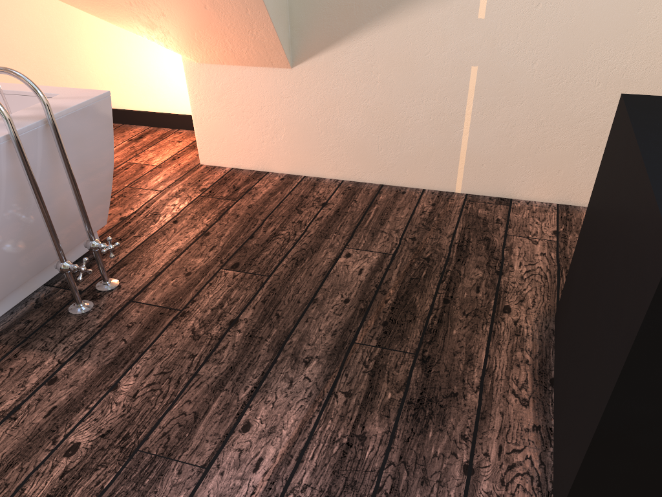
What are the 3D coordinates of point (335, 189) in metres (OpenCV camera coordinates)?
(0.02, -0.41, 2.91)

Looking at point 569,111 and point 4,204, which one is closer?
point 4,204

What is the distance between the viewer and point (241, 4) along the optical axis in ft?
7.91

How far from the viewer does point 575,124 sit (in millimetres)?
2493

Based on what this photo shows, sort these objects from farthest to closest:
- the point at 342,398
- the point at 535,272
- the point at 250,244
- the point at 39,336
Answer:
the point at 250,244 > the point at 535,272 > the point at 39,336 > the point at 342,398

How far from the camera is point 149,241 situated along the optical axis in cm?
248

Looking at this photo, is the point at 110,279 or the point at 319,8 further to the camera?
the point at 319,8

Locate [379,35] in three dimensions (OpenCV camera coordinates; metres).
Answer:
(0.21, -1.04, 2.54)

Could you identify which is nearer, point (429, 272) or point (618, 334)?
point (618, 334)

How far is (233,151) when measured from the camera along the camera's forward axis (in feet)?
10.2

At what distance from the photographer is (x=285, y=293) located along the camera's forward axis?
2135 millimetres

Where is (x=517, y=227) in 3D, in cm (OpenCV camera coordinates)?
(83, -19, 253)

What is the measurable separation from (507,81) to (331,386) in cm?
159

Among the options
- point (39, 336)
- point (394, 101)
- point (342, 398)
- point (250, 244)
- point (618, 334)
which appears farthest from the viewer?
point (394, 101)

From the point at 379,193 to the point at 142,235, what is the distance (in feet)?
3.76

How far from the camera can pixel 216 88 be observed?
2.93 meters

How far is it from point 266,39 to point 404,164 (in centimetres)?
88

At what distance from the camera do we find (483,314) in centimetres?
200

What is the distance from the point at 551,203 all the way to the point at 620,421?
1850 mm

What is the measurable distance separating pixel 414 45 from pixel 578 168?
923 millimetres

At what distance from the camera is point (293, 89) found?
2804mm

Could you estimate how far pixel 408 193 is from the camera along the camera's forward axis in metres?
2.86

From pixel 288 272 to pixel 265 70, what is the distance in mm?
1133
